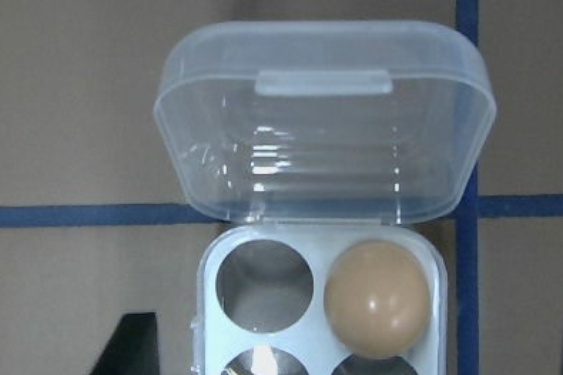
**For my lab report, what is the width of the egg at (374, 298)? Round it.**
It's about 4 centimeters across.

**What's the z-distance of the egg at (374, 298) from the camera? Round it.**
24 centimeters.

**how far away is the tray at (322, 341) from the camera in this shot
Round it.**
Looks like 27 centimeters.

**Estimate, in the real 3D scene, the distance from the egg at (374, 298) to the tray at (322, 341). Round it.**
Roughly 4 centimeters.

